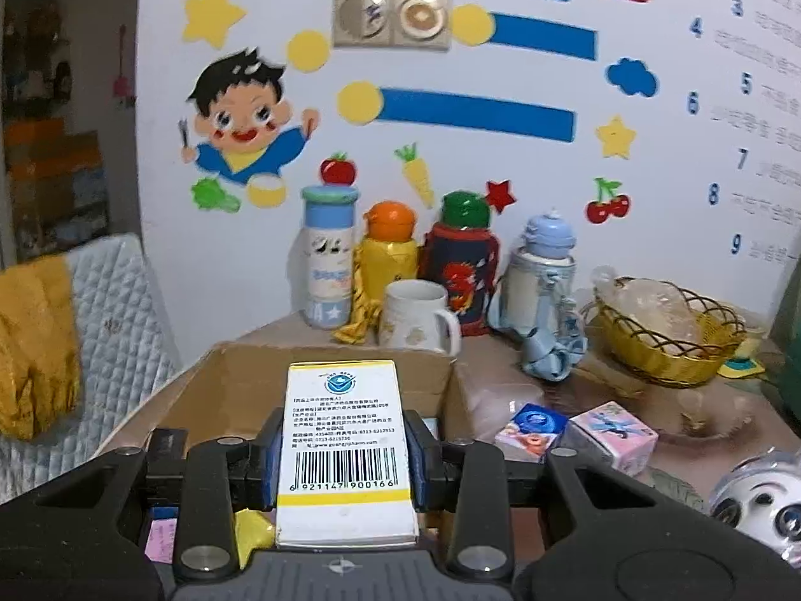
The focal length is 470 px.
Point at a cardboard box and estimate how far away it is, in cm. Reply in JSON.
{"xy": [233, 389], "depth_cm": 43.2}
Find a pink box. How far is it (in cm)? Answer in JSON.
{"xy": [607, 431], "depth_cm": 38.2}
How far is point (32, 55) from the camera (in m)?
2.247
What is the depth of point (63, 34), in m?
2.260
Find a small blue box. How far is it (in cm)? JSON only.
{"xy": [533, 429], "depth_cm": 42.3}
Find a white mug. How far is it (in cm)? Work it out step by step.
Pixel: (417, 319)
Endpoints: (383, 310), (458, 321)
Span in pixels = sqrt((458 - 383)^2 + (321 - 310)^2) = 76 px
True span ≈ 9.5 cm
Depth = focal length * true span / span in pixels = 470 * 9.5 / 76 = 58.8 cm
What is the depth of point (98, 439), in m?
0.580
